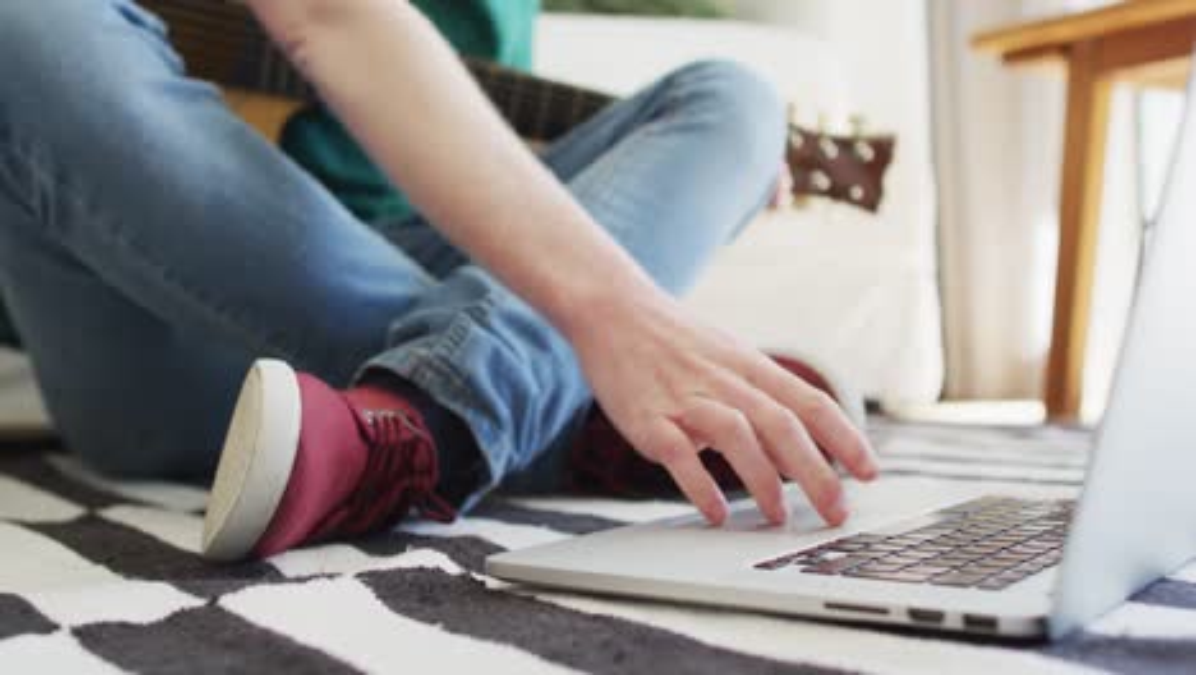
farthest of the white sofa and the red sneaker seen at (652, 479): the white sofa
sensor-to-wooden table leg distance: 9 ft
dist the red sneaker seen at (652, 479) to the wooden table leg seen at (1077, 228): 5 ft
